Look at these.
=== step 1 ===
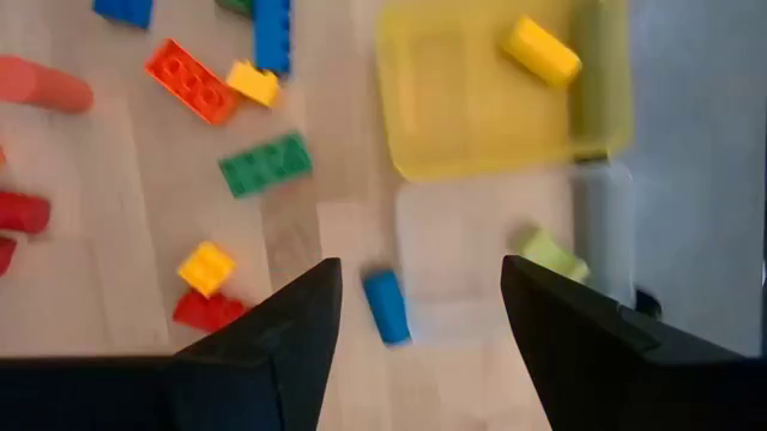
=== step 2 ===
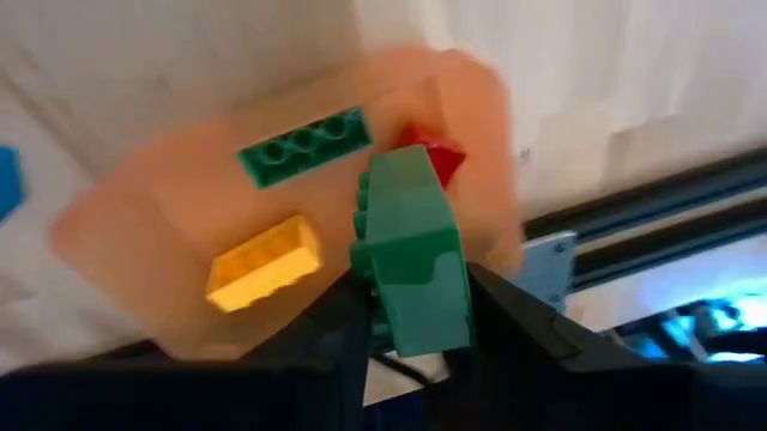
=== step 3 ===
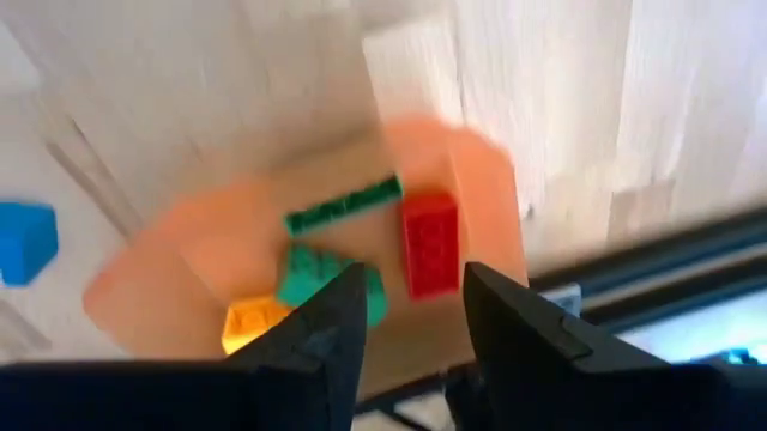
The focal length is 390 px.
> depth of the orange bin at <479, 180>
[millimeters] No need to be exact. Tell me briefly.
237 mm or so.
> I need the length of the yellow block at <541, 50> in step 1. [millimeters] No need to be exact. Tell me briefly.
About 67 mm, I think.
